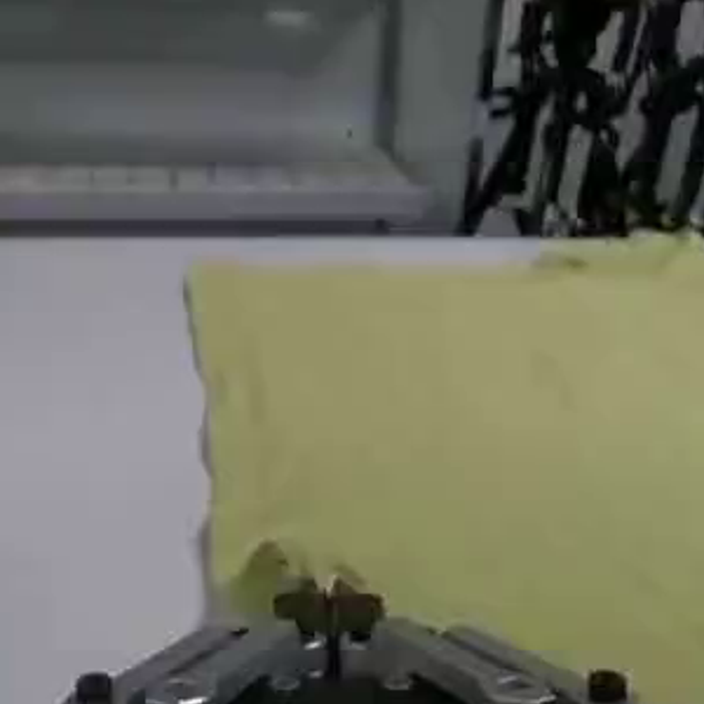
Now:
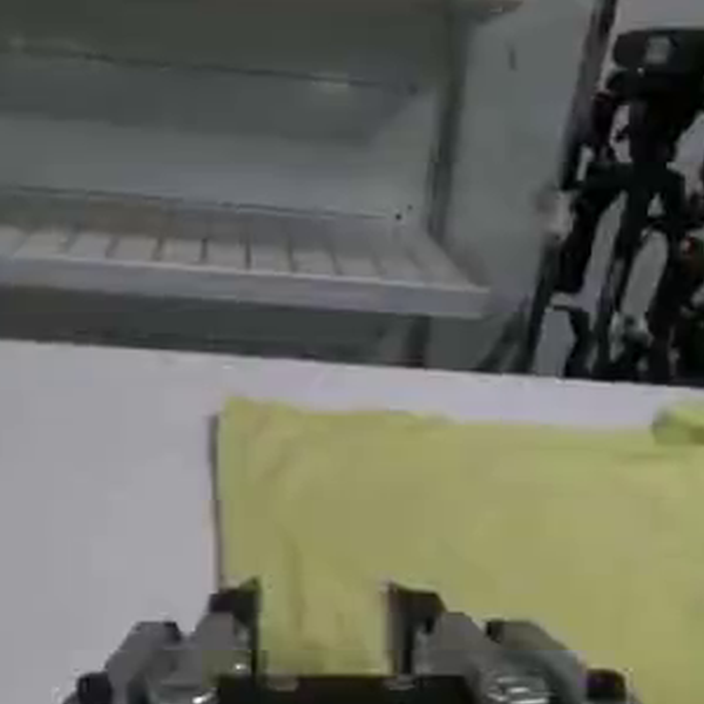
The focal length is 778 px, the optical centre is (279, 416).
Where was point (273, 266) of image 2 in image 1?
[235, 184]
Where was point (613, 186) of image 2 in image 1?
[544, 89]
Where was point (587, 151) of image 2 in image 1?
[514, 58]
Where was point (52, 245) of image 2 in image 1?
[32, 180]
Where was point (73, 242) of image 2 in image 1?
[51, 177]
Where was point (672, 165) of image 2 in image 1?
[591, 64]
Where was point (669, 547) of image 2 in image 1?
[530, 333]
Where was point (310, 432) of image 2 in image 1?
[263, 282]
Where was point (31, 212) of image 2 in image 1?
[10, 154]
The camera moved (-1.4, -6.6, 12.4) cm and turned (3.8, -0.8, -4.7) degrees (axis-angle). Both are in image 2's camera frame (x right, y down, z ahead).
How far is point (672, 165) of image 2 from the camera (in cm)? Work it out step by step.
Match in image 1: (591, 64)
Lens distortion: small
Corrected for the turn = (591, 64) rotated by (-3.8, 0.8, 4.7) degrees = (621, 149)
Shift in x = 621 − 672 = -51 px
Pixels from centre = 621 − 279 = 342 px
Depth = (focal length × move right − pixels from centre × move ahead) / shift = (778 × (-1.4) − 342 × 12.4) / (-51) = (-1089.2 − 4240.8) / (-51) = -5330 / (-51) = 104.5 cm
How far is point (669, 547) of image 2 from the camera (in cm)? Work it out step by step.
Match in image 1: (530, 333)
Lens distortion: small
Corrected for the turn = (530, 333) rotated by (-3.8, 0.8, 4.7) degrees = (545, 406)
Shift in y = 406 − 547 = -141 px
Pixels from centre = 406 − 416 = -10 px
Depth = (focal length × move down − pixels from centre × move ahead) / shift = (778 × (-6.6) − (-10) × 12.4) / (-141) = (-5134.8 − (-124)) / (-141) = -5010.8 / (-141) = 35.5 cm
